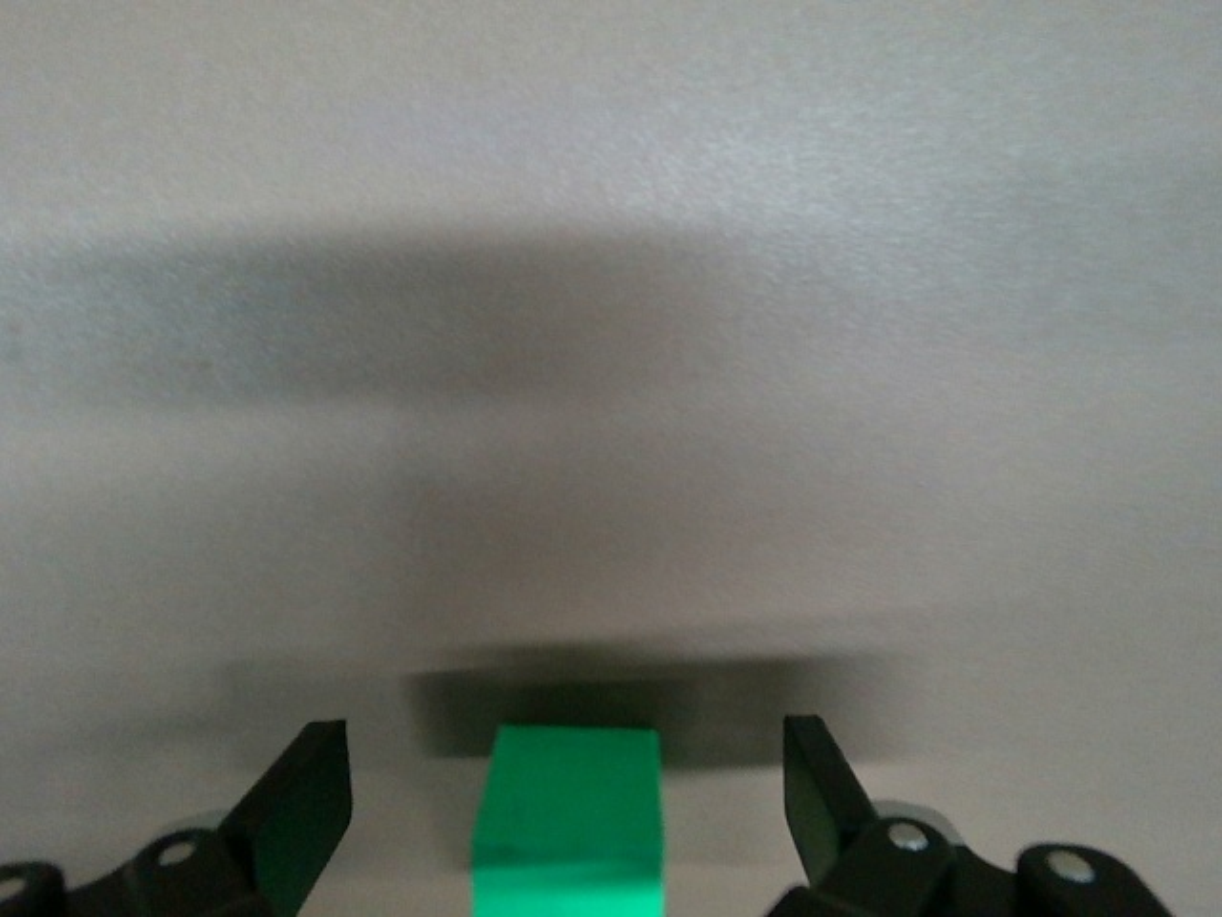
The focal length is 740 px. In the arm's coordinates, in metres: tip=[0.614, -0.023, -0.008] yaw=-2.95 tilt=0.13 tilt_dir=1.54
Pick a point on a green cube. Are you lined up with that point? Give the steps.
Green cube: at (566, 845)
Going straight down, the gripper lands at: (566, 730)
Error right in the picture ≈ 0.003 m
Error up in the picture ≈ 0.004 m
Picture right, in the arm's axes = (cos(yaw), sin(yaw)) = (cos(-2.95), sin(-2.95)) = (-0.982, -0.190)
Picture up, in the arm's axes = (-sin(yaw), cos(yaw)) = (0.190, -0.982)
Move = error right * picture right + error up * picture up = 0.003 * (-0.982, -0.190) + 0.004 * (0.190, -0.982) = (-0.002, -0.004) m
Goal = tip + move = (0.614, -0.023) + (-0.002, -0.004) = (0.612, -0.027) m
Distance to move = sqrt((-0.002)^2 + (-0.004)^2) = 0.004 m
Lined up (within 0.02 m)? 0.004 < 0.02, so yes
